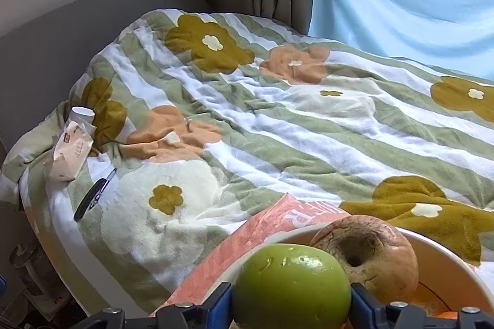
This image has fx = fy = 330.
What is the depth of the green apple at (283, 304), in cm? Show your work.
True size ≈ 4.5 cm
Edges: (233, 304), (349, 304)
Size in pixels = 349 − 233 = 116 px
Distance from the camera = focal length × true size ÷ size in pixels = 330 × 4.5 ÷ 116 = 12.8 cm
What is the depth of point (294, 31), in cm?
129.5
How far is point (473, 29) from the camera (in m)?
1.04
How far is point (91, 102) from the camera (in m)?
0.81
